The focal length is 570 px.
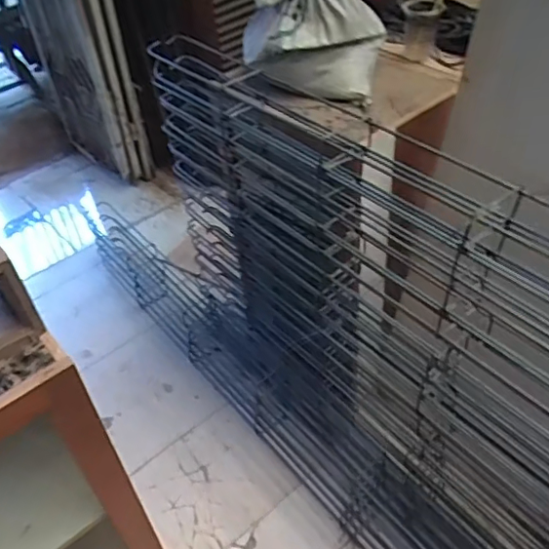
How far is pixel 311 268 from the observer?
4.212ft

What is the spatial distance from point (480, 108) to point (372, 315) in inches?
18.58

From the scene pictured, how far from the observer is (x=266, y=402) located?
1674 mm

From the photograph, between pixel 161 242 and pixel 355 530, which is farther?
pixel 161 242

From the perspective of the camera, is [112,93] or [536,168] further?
[112,93]

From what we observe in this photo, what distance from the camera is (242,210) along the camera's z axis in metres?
1.466

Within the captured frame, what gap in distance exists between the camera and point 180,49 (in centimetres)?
138.0

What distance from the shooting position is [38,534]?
107.1cm

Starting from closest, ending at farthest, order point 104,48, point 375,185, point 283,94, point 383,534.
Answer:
point 375,185 → point 283,94 → point 383,534 → point 104,48

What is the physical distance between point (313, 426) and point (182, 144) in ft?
2.779

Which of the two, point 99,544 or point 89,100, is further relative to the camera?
point 89,100

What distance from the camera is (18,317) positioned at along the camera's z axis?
838mm

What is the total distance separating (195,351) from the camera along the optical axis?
1917 mm

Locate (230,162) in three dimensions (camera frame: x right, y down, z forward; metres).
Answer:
(-0.108, -0.273, 1.381)

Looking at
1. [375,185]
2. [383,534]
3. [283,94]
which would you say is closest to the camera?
[375,185]

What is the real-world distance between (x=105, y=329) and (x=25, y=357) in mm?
1333

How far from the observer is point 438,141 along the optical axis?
1.371m

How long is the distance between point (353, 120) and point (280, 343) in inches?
25.86

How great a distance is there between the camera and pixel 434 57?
4.757 feet

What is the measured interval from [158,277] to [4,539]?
3.719 ft

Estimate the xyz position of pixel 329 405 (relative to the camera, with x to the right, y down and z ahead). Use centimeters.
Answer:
(14.7, 35.3, 153.8)

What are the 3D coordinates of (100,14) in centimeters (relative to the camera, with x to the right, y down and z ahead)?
(-73.0, -109.4, 236.3)

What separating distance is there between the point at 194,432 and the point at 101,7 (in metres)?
1.775
